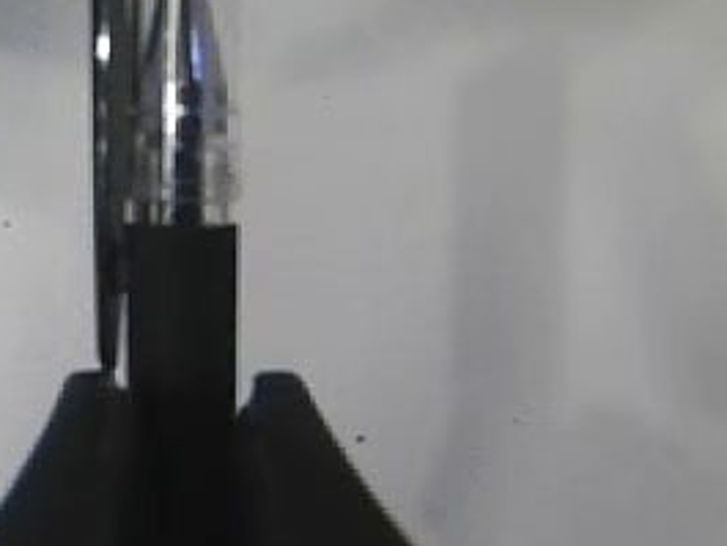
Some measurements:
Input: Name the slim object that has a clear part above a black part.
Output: A pen.
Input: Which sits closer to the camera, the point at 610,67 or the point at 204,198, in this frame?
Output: The point at 204,198.
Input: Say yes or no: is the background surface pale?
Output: Yes, it is.
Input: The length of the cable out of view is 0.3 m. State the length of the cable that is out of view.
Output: 0.3 m
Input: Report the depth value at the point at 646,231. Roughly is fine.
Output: 21 cm.
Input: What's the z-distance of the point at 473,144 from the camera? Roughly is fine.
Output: 21 cm.
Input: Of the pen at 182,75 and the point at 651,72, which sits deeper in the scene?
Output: The point at 651,72.
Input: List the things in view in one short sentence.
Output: A pen with a clear and black body is held between two dark gripper fingers over a pale surface.
